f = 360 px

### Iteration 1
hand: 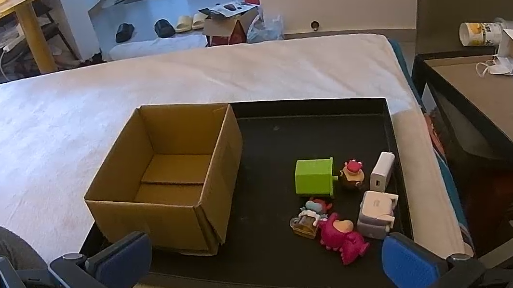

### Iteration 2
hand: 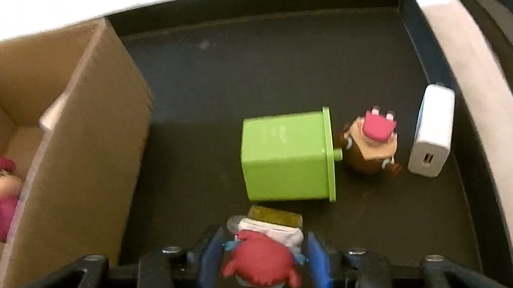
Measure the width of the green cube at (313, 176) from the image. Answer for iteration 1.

Roughly 5.2 centimetres.

